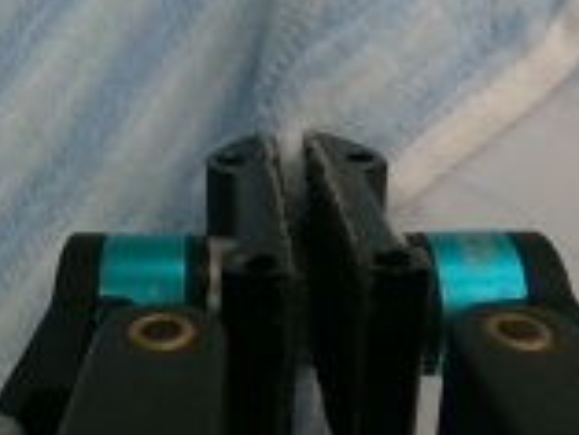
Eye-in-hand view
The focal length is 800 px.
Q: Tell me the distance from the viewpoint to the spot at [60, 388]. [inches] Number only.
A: 2.7
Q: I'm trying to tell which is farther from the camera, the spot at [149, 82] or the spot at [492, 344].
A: spot at [149, 82]
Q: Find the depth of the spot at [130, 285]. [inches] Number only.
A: 3.1
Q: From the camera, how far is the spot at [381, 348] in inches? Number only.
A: 3.1
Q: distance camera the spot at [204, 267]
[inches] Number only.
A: 3.2
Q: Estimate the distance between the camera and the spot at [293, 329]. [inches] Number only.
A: 3.1
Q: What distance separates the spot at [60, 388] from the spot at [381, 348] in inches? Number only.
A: 1.2
